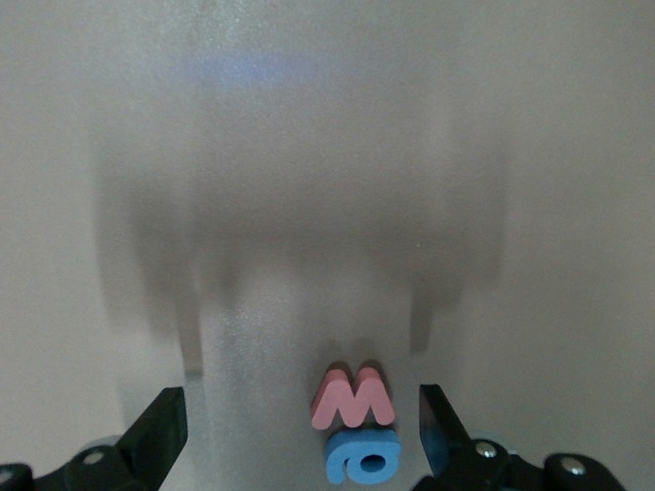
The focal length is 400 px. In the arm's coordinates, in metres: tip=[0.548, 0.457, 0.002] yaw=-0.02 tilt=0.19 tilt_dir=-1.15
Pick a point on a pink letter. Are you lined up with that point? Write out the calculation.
Pink letter: at (335, 394)
Going straight down, the gripper lands at: (303, 381)
Offset right in the image ≈ 0.013 m
Offset up in the image ≈ -0.003 m
Image right, in the arm's axes = (cos(yaw), sin(yaw)) = (cos(-0.02), sin(-0.02)) = (1.000, -0.020)
Image up, in the arm's axes = (-sin(yaw), cos(yaw)) = (0.020, 1.000)
Move = offset right · image right + offset up · image up = 0.013 · (1.000, -0.020) + (-0.003) · (0.020, 1.000) = (0.013, -0.003) m
Goal = tip + move = (0.548, 0.457) + (0.013, -0.003) = (0.561, 0.454) m
Distance to move = √(0.013² + (-0.003)²) = 0.013 m
Lined up (within 0.02 m)? 0.013 < 0.02, so yes
